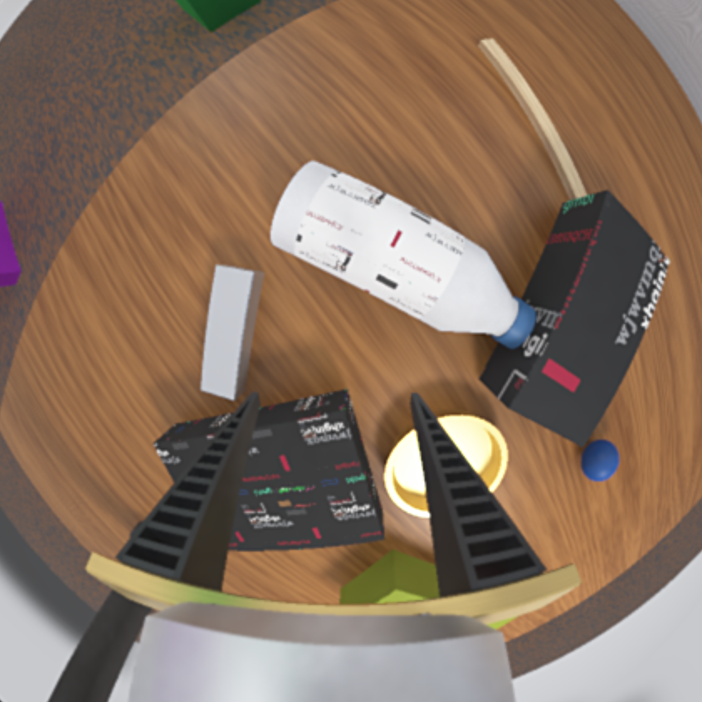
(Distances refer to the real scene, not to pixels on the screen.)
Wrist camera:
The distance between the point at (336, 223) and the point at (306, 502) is 0.183 metres.
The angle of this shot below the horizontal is 76 degrees.
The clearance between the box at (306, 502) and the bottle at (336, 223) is 0.068 metres.
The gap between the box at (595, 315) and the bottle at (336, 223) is 0.005 metres.
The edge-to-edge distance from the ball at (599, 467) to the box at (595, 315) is 0.058 metres.
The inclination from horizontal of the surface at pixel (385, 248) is 8 degrees.
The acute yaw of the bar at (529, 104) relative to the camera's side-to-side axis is 63 degrees.
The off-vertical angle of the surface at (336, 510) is 90 degrees.
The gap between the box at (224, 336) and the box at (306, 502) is 0.016 metres.
